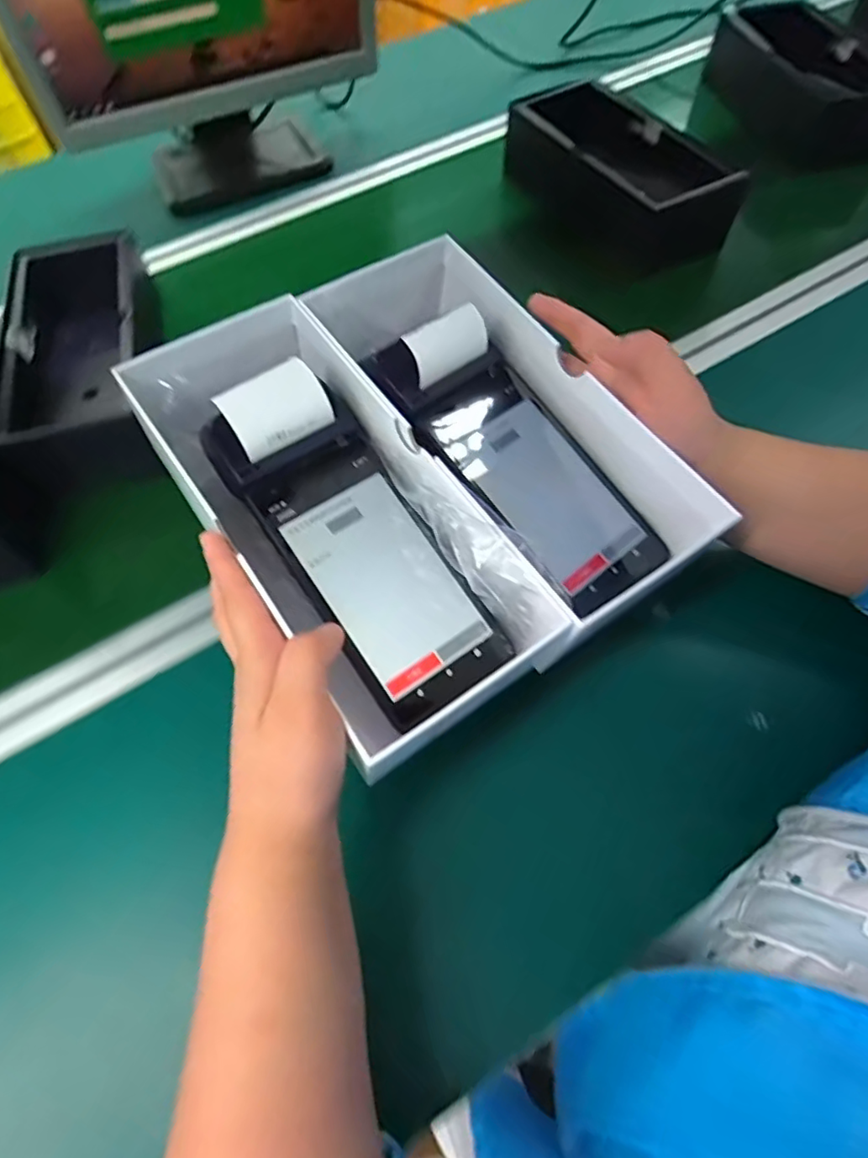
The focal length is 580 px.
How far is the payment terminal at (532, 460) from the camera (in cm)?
37.3
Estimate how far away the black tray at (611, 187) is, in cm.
63.5
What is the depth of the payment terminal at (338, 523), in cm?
34.2
